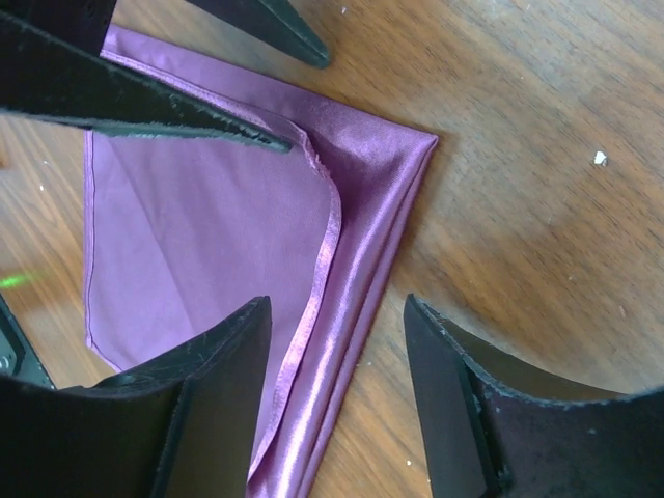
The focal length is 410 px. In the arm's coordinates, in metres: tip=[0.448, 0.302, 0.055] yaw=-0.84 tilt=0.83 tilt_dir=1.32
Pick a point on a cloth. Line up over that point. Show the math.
Cloth: at (201, 225)
Spot straight below the gripper: (377, 282)
Error right in the picture ≈ -0.117 m
Error up in the picture ≈ 0.015 m
Picture right, in the arm's axes = (cos(yaw), sin(yaw)) = (cos(-0.84), sin(-0.84)) = (0.667, -0.745)
Picture up, in the arm's axes = (-sin(yaw), cos(yaw)) = (0.745, 0.667)
Move = error right × picture right + error up × picture up = -0.117 × (0.667, -0.745) + 0.015 × (0.745, 0.667) = (-0.067, 0.097) m
Goal = tip + move = (0.448, 0.302) + (-0.067, 0.097) = (0.381, 0.399) m
Distance to move = √((-0.067)² + 0.097²) = 0.118 m
Lined up before moving (within 0.02 m)? 0.118 ≥ 0.02, so no
